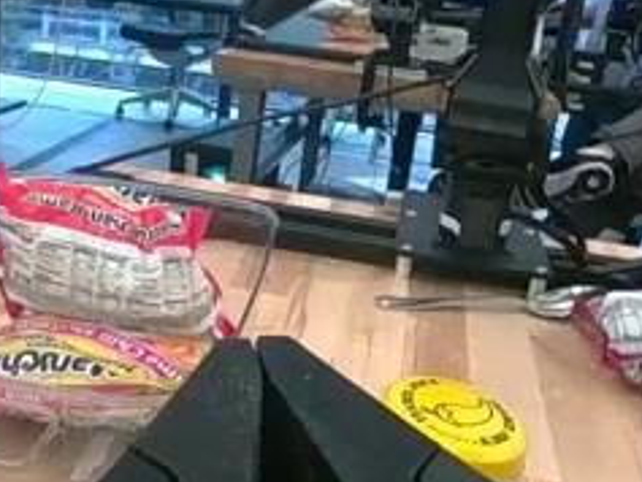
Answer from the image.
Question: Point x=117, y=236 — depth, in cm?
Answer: It's about 44.9 centimetres away.

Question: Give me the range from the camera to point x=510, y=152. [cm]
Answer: About 73.0 centimetres.

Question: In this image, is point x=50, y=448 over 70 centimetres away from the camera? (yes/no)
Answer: No

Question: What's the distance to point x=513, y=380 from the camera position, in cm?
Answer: The camera is 59.8 centimetres from point x=513, y=380.

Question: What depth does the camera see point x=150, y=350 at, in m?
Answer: The depth is 0.448 metres.

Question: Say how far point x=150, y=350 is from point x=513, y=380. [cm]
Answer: ~26.1 centimetres

